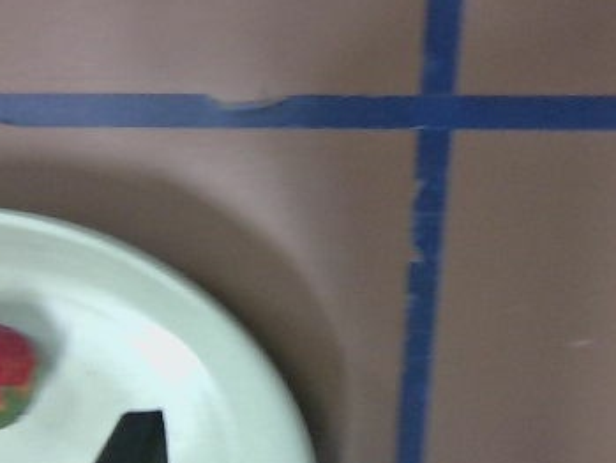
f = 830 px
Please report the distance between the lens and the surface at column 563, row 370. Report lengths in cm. The depth is 25.4 cm.
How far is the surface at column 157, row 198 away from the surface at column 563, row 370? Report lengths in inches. They're about 5.3 in apart.
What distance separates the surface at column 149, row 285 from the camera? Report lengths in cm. I'd estimate 23.8 cm.
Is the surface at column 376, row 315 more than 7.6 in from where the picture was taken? Yes
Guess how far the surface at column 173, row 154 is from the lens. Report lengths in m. Approximately 0.239 m.
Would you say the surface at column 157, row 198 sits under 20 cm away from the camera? No
